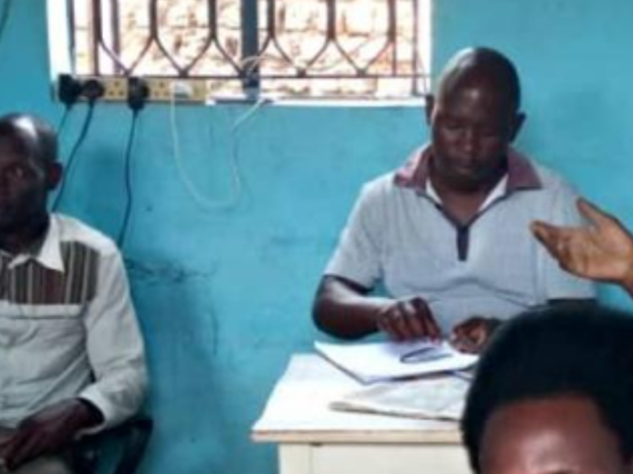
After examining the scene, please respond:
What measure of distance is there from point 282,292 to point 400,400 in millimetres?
1238

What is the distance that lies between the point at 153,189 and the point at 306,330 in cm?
51

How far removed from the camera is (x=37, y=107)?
11.6ft

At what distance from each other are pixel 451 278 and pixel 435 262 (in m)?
0.05

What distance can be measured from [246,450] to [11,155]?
1.03 m

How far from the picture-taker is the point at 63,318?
3173mm

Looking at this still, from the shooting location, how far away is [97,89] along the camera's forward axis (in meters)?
3.50

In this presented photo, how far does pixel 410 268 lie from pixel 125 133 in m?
0.85

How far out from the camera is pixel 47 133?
10.6 feet

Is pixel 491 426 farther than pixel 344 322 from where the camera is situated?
No

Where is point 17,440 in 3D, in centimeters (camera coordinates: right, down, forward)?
(-60, 41, 293)

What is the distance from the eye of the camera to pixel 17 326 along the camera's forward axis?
10.4 feet

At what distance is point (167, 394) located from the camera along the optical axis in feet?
11.9

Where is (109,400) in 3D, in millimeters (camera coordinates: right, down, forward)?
(-433, 344, 3053)

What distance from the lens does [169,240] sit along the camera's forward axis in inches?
141

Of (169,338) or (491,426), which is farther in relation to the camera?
(169,338)

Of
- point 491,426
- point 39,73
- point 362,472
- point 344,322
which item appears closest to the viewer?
point 491,426

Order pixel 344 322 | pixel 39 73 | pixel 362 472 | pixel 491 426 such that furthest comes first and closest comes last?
1. pixel 39 73
2. pixel 344 322
3. pixel 362 472
4. pixel 491 426

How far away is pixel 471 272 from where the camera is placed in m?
3.09

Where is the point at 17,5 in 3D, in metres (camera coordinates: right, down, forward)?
(-0.72, -0.56, 3.51)

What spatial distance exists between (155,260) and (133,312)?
348mm

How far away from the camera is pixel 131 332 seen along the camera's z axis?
319 centimetres

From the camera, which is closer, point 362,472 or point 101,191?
point 362,472
